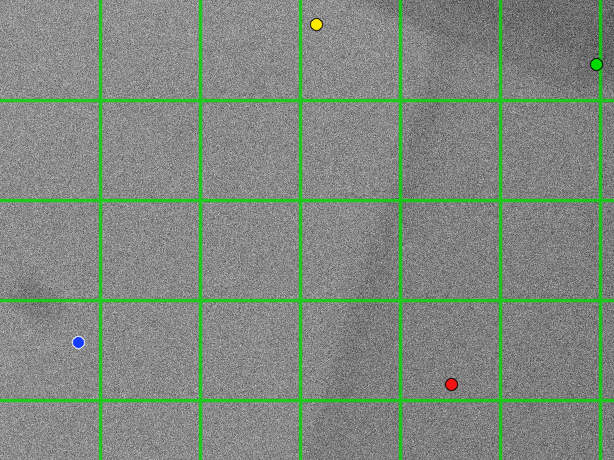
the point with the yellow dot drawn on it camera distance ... 89.3 cm
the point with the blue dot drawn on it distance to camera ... 84.7 cm
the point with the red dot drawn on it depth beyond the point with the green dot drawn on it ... 19.1 cm
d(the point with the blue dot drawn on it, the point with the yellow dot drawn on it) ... 24.5 cm
